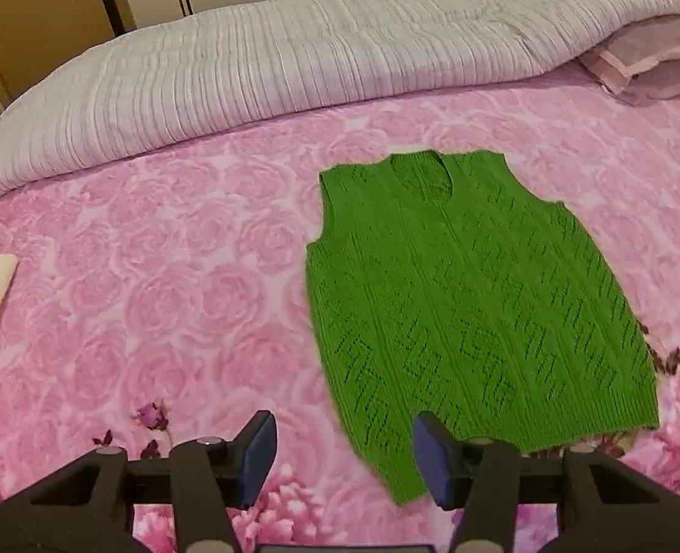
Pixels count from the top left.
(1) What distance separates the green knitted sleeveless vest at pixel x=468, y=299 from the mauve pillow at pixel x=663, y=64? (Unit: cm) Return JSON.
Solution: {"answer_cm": 85.6}
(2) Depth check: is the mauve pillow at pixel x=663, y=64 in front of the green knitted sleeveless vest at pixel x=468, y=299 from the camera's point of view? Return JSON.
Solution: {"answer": false}
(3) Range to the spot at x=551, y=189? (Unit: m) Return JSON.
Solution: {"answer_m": 0.698}
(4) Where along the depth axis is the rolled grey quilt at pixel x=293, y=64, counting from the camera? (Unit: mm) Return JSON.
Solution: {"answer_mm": 847}
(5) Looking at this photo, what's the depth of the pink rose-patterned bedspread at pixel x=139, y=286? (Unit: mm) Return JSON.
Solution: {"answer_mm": 646}
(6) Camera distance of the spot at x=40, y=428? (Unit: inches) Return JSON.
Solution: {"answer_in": 19.2}
